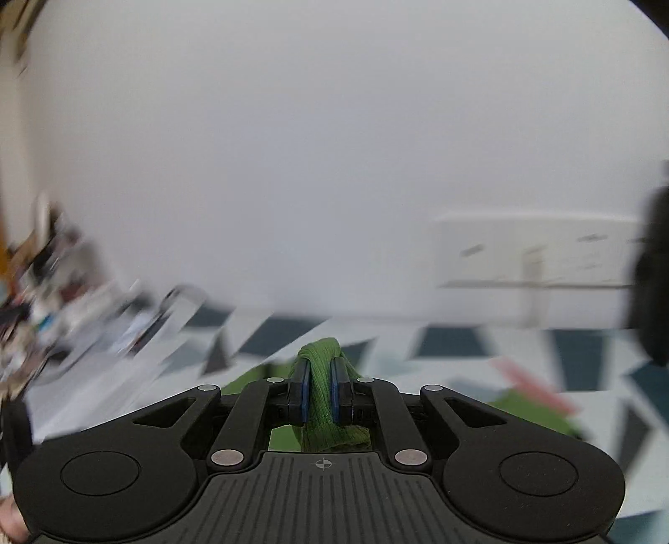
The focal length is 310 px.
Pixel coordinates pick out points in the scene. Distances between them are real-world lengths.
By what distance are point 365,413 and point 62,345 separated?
872mm

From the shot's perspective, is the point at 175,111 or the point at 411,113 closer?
the point at 411,113

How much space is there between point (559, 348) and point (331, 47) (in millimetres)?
479

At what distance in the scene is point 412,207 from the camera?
1.240ft

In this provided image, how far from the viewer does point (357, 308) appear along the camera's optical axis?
1.597ft

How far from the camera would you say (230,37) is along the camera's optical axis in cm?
34.9

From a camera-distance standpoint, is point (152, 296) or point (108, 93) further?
point (152, 296)

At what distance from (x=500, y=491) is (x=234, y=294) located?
593 mm

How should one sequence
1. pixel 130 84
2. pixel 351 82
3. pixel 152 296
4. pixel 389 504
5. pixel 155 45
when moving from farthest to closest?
pixel 152 296
pixel 130 84
pixel 155 45
pixel 351 82
pixel 389 504

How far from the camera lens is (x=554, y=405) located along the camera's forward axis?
0.239 meters

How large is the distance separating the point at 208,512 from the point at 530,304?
1.440 ft

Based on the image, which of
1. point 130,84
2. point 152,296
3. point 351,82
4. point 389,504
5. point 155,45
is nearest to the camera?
point 389,504

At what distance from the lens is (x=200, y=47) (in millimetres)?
373

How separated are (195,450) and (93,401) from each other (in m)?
0.513

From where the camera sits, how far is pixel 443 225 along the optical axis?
368 mm

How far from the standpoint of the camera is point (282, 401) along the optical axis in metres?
0.094

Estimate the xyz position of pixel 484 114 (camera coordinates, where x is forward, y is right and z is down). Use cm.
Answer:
(28.2, 19.0, -20.3)

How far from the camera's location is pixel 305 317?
0.523 metres

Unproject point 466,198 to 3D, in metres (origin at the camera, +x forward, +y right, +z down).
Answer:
(0.341, 0.178, -0.112)

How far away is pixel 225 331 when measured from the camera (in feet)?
1.761

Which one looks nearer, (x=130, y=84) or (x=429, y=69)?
(x=429, y=69)

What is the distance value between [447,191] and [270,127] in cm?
26.0

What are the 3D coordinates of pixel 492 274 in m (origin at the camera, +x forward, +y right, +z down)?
(0.363, 0.224, -0.021)
